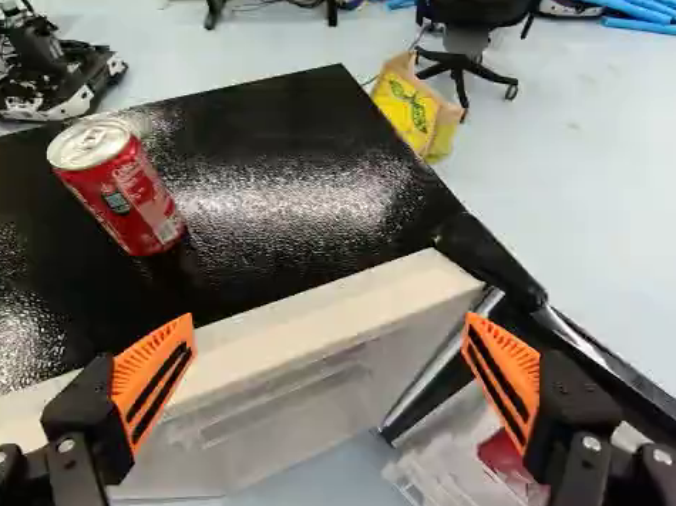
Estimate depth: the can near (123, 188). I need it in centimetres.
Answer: Its depth is about 24.0 centimetres.
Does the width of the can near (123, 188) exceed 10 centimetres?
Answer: nope
